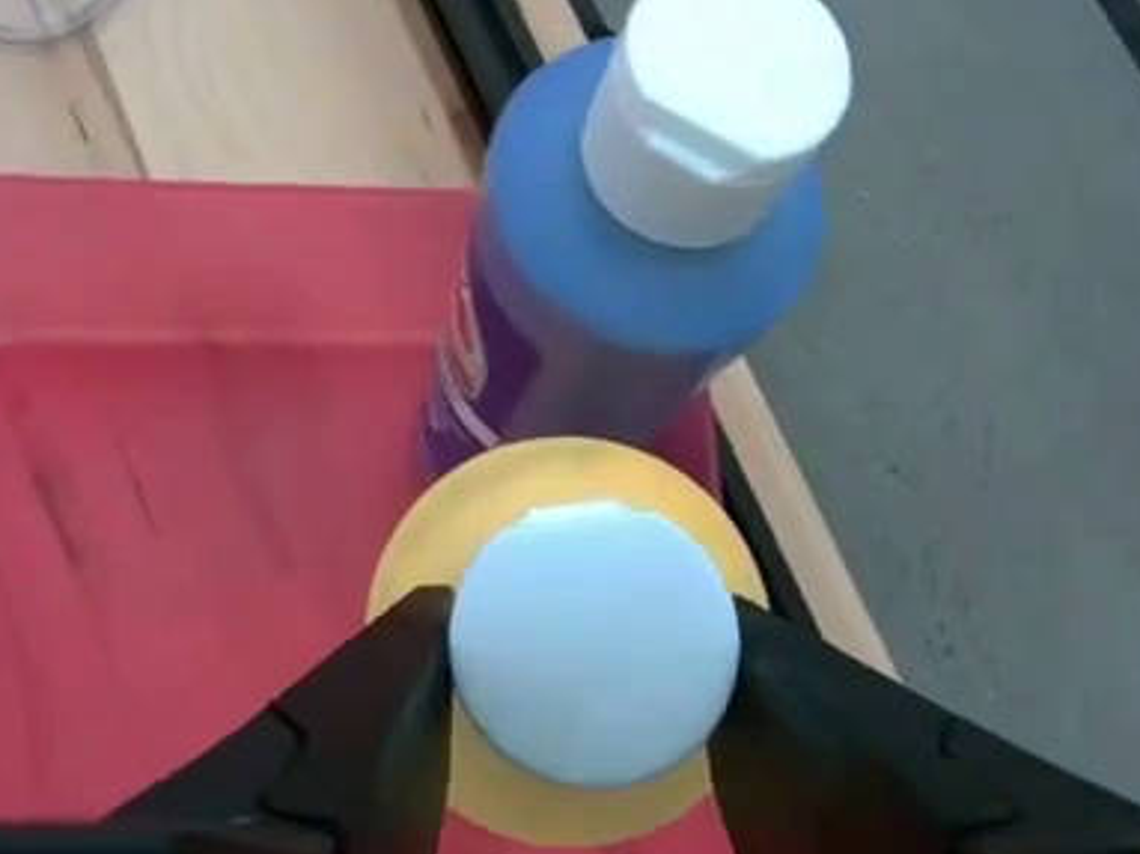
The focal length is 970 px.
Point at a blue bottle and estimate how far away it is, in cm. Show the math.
Location: (650, 224)
Endpoints: (482, 189), (812, 269)
Size in the image = √((812 − 482)² + (269 − 189)²) = 340 px
Real size ≈ 4.7 cm
Depth = focal length × real size / size in the image = 970 × 4.7 / 340 = 13.4 cm
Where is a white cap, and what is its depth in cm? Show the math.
Location: (721, 93)
Endpoints: (612, 54), (811, 154)
Size in the image = √((811 − 612)² + (154 − 54)²) = 223 px
Real size ≈ 2.5 cm
Depth = focal length × real size / size in the image = 970 × 2.5 / 223 = 10.9 cm
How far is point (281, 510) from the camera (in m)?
0.25
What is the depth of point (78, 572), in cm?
24.2
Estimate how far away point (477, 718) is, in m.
0.09
